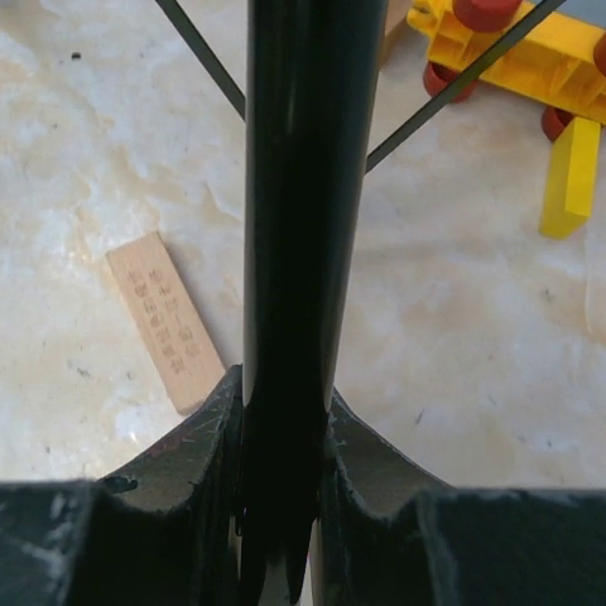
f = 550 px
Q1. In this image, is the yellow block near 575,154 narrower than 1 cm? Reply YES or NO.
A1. NO

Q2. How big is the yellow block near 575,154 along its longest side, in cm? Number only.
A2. 5.5

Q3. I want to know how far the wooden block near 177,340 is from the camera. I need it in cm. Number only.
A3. 22.3

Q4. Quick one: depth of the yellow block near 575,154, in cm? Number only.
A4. 24.4

